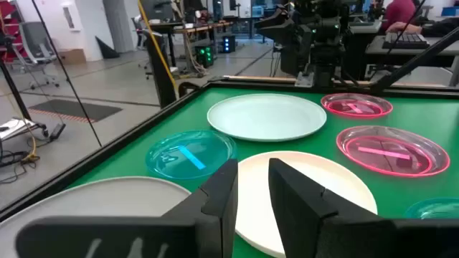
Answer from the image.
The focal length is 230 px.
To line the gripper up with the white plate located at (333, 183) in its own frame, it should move 0.131 meters right and 0.121 meters down.
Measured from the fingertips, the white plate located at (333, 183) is 0.253 meters away.
